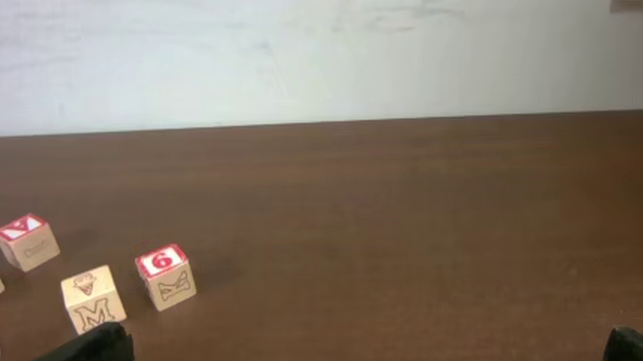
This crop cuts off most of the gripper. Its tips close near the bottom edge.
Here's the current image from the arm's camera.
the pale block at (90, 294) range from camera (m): 0.316
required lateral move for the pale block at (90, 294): left
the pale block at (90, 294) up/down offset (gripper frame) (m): down: 0.133
